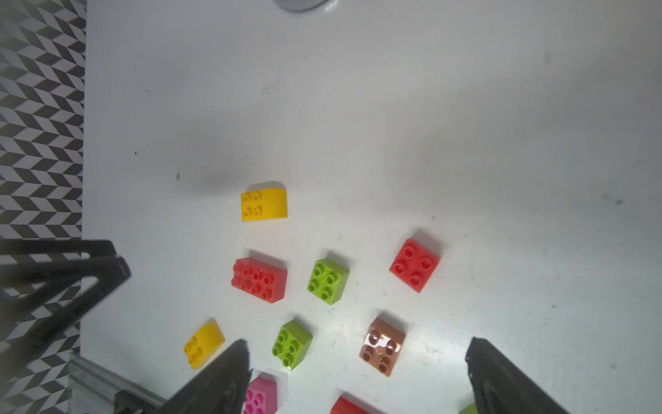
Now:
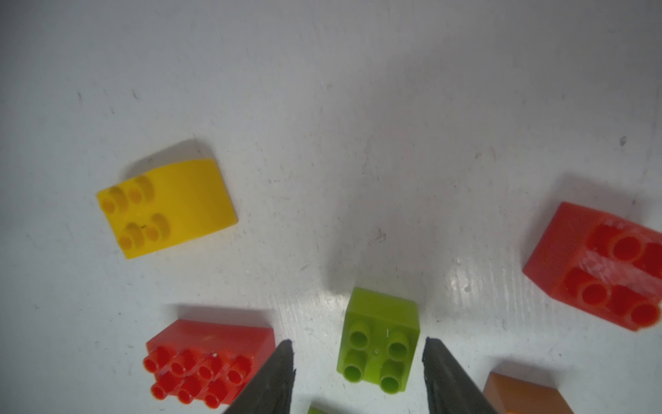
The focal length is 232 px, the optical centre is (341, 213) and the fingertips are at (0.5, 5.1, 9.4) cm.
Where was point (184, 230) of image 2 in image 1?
[266, 214]
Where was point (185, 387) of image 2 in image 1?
[245, 283]
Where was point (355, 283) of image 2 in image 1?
[326, 256]
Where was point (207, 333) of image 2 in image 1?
[259, 264]
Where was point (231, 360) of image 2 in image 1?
[266, 275]
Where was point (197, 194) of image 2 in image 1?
[275, 201]
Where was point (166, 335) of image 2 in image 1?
[243, 259]
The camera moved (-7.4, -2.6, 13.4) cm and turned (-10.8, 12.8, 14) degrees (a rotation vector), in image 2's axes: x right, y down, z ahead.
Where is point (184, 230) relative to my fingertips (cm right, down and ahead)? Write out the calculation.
Same point in image 1: (266, 214)
Lens distortion: small
Without the rotation = (266, 214) rotated by (10.8, -12.8, -14) degrees = (200, 195)
Shift in y = 195 − 230 = -35 px
Pixels from centre = 195 − 213 = -18 px
Depth = (focal length × move down − pixels from centre × move ahead) / shift = (232 × (-2.6) − (-18) × 13.4) / (-35) = (-603.2 − (-241.2)) / (-35) = -362 / (-35) = 10.3 cm
Right of the camera = (x − centre x) × depth / focal length = (184 − 341) × 10.3 / 232 = -7.0 cm
Down from the camera = (y − centre y) × depth / focal length = (230 − 213) × 10.3 / 232 = 0.8 cm
Offset = (right, down, depth) − fingertips = (-7.0, 0.8, 10.3) − (0.5, 5.1, 9.4) = (-7.5, -4.3, 0.9) cm
Between the fingers? no
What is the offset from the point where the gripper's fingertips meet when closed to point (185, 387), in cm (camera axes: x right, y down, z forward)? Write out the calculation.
Same point in image 1: (245, 283)
Lens distortion: small
Without the rotation = (245, 283) rotated by (10.8, -12.8, -14) degrees = (201, 272)
Shift in y = 272 − 387 = -115 px
Pixels from centre = 272 − 213 = 59 px
Depth = (focal length × move down − pixels from centre × move ahead) / shift = (232 × (-2.6) − 59 × 13.4) / (-115) = (-603.2 − 790.6) / (-115) = -1393.8 / (-115) = 12.1 cm
Right of the camera ≈ -8.2 cm
Down from the camera ≈ 8.5 cm
Offset = (right, down, depth) − fingertips = (-8.2, 8.5, 12.1) − (0.5, 5.1, 9.4) = (-8.7, 3.4, 2.7) cm
Between the fingers? no
